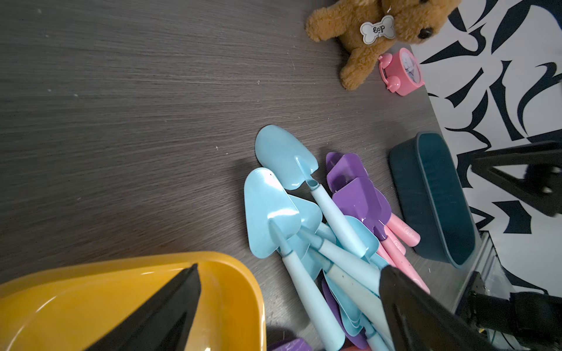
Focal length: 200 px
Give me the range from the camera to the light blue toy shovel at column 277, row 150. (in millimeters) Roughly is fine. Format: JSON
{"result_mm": 244}

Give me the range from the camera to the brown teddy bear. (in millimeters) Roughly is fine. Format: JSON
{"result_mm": 267}

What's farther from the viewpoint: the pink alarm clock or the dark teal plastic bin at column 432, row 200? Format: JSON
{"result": "pink alarm clock"}

